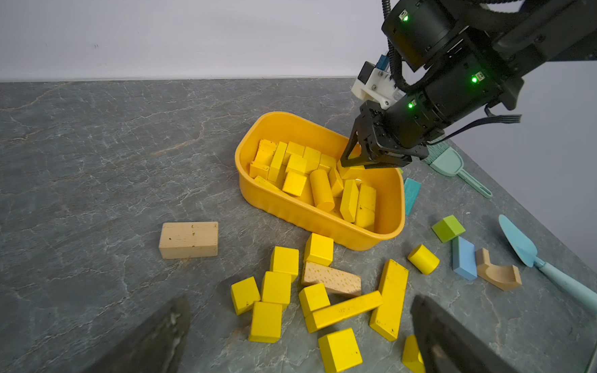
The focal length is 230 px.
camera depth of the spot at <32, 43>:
35 cm
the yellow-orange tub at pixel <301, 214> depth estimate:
30 cm
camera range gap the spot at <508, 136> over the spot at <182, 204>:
24 cm
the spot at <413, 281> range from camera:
33 cm
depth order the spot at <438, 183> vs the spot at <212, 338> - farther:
the spot at <438, 183>
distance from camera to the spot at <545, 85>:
49 cm
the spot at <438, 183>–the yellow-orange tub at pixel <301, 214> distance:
36 cm
